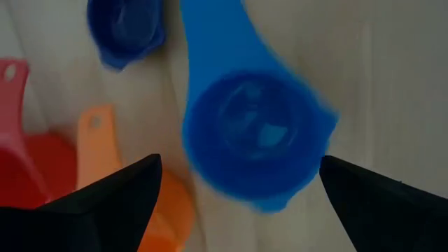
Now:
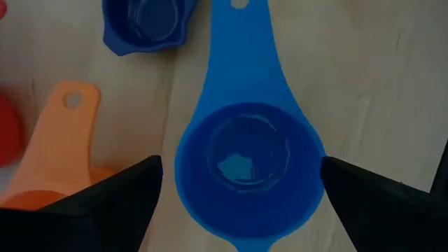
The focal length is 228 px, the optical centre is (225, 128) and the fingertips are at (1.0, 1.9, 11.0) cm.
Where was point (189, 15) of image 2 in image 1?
[160, 11]
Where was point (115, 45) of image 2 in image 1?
[111, 63]
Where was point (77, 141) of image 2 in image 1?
[108, 153]
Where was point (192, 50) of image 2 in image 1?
[177, 42]
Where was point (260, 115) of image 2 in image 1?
[251, 83]
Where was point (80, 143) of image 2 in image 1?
[110, 154]
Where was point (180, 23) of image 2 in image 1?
[155, 22]
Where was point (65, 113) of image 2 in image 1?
[93, 134]
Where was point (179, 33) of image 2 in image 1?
[158, 31]
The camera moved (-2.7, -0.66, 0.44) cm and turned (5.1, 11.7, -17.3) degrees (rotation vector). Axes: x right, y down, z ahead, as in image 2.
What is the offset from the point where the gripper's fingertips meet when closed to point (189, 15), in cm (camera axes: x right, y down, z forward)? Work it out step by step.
Match in image 1: (160, 11)
Lens distortion: small
Without the rotation = (160, 11) rotated by (-5.1, -11.7, 17.3) degrees = (148, 8)
Shift in x = 148 - 189 = -41 px
Pixels from centre = 148 - 225 = -77 px
Depth = (focal length * move right - pixels from centre * move ahead) / shift = (228 * (-2.7) - (-77) * 0.44) / (-41) = (-615.6 - (-33.88)) / (-41) = -581.72 / (-41) = 14.2 cm
Right of the camera = (x - centre x) * depth / focal length = (189 - 225) * 14.2 / 228 = -2.2 cm
Down from the camera = (y - centre y) * depth / focal length = (15 - 128) * 14.2 / 228 = -7.0 cm
Offset = (right, down, depth) - fingertips = (-2.2, -7.0, 14.2) - (1.0, 1.9, 11.0) = (-3.2, -8.9, 3.2) cm
Between the fingers? no
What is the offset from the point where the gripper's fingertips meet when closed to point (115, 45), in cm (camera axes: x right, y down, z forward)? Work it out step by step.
Match in image 1: (111, 63)
Lens distortion: small
Without the rotation = (111, 63) rotated by (-5.1, -11.7, 17.3) degrees = (76, 37)
Shift in x = 76 - 115 = -39 px
Pixels from centre = 76 - 225 = -149 px
Depth = (focal length * move right - pixels from centre * move ahead) / shift = (228 * (-2.7) - (-149) * 0.44) / (-39) = (-615.6 - (-65.56)) / (-39) = -550.04 / (-39) = 14.1 cm
Right of the camera = (x - centre x) * depth / focal length = (115 - 225) * 14.1 / 228 = -6.8 cm
Down from the camera = (y - centre y) * depth / focal length = (45 - 128) * 14.1 / 228 = -5.1 cm
Offset = (right, down, depth) - fingertips = (-6.8, -5.1, 14.1) - (1.0, 1.9, 11.0) = (-7.8, -7.0, 3.1) cm
Between the fingers? no
